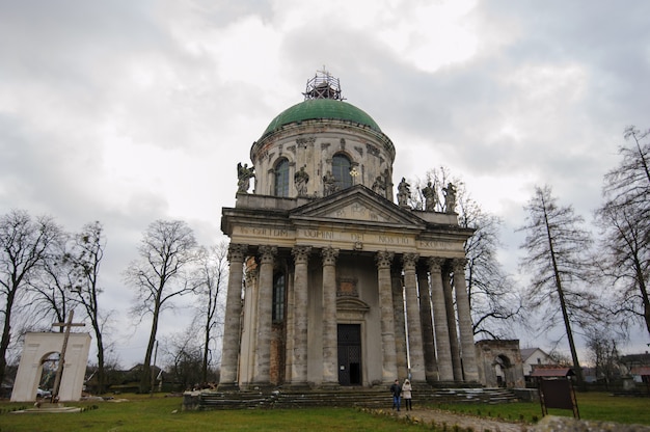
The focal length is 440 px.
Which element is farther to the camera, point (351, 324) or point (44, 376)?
point (44, 376)

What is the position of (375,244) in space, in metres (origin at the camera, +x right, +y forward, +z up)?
(2.60, 22.55, -1.47)

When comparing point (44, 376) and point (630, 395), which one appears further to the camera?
point (44, 376)

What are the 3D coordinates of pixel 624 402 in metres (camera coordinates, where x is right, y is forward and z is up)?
(13.02, 18.98, -8.10)

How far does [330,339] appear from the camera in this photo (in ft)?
65.9

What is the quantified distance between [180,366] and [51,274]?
22113 mm

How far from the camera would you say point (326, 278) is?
69.5 ft

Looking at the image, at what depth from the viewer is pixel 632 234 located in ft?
56.1

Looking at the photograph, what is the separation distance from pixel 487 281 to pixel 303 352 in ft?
46.6

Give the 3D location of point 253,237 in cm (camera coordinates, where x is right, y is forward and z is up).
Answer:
(-347, 2128, -104)

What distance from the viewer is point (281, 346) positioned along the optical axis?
23.2m

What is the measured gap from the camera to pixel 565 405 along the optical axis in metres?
10.2

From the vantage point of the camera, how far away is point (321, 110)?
2878 cm

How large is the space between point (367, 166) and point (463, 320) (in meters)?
11.1

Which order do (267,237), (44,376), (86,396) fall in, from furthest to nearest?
(44,376)
(86,396)
(267,237)

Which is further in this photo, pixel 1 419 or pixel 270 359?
pixel 270 359

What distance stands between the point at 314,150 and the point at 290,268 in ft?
26.9

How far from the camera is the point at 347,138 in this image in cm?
2830

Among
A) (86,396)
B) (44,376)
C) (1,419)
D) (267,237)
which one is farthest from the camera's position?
(44,376)

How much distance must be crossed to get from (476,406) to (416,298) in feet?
18.7

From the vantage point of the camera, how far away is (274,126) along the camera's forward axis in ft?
97.8

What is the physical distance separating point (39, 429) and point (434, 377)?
1772cm

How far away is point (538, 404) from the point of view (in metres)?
18.2
